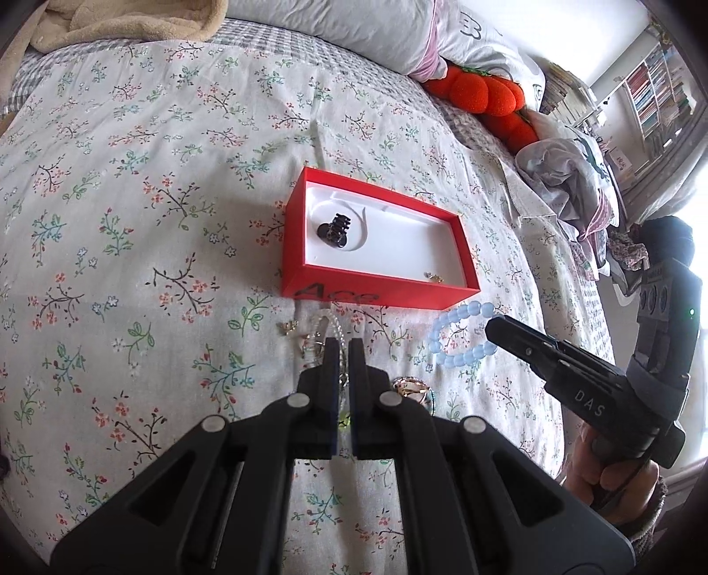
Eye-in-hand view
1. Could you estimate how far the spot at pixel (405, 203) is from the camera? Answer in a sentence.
The distance from the camera to the spot at pixel (405, 203) is 25.5 centimeters.
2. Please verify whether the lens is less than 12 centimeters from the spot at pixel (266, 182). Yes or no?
No
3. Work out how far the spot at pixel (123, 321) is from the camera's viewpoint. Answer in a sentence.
The z-distance from the camera to the spot at pixel (123, 321) is 14.6 centimeters.
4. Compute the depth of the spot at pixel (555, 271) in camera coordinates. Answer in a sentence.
From where the picture was taken, the spot at pixel (555, 271) is about 43.7 centimeters away.
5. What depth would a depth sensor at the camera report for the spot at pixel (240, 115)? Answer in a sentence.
The range from the camera to the spot at pixel (240, 115) is 30.2 centimeters.
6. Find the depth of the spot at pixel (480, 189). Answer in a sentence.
The camera's distance to the spot at pixel (480, 189) comes out to 47.9 centimeters.
